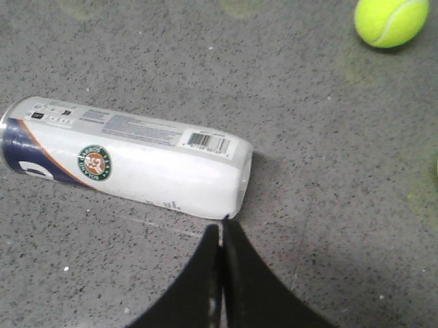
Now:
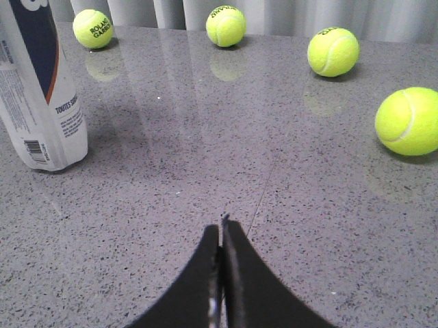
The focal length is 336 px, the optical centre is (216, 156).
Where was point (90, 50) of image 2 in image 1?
out of view
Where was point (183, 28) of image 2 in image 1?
out of view
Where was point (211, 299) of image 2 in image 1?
on the gripper
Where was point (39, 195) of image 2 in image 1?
[46, 257]
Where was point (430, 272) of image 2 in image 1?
out of view
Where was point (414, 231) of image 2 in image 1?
out of view
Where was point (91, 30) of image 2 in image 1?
out of view
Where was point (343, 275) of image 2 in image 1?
out of view
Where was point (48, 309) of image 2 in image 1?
out of view
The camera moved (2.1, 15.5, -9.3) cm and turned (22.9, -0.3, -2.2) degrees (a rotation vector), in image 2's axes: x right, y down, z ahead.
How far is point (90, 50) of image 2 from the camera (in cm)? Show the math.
Same point in image 1: out of view, so can't triangulate
Estimated depth ≈ 63.0 cm
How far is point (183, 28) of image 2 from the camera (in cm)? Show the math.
Same point in image 1: out of view, so can't triangulate
Estimated depth ≈ 72.2 cm
